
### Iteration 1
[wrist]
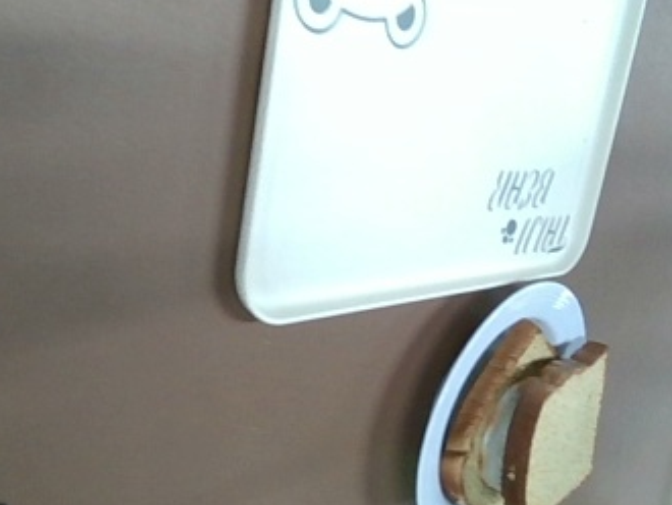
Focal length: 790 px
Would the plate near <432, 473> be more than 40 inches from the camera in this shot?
no
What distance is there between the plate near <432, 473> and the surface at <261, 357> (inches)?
roughly 7 inches
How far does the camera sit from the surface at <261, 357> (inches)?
roughly 17 inches

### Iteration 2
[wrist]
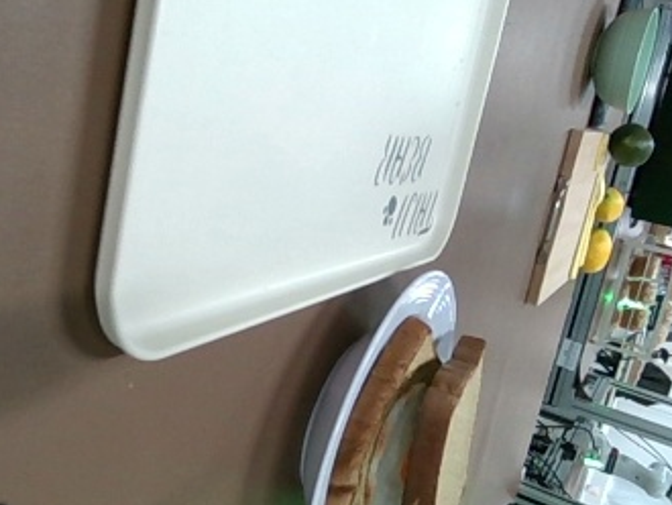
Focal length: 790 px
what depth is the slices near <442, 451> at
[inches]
roughly 17 inches
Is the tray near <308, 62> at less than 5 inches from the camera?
no
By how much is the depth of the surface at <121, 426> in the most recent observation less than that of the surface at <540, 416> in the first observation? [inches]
10 inches
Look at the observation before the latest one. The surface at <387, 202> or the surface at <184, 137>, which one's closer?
the surface at <184, 137>
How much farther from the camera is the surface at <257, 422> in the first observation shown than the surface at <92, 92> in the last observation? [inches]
9 inches
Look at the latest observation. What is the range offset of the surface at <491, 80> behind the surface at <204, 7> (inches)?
roughly 14 inches
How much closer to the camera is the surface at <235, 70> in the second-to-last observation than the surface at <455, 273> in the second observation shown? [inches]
12 inches
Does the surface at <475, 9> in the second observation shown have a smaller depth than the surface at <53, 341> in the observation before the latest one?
no
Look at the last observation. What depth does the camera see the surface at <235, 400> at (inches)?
roughly 15 inches
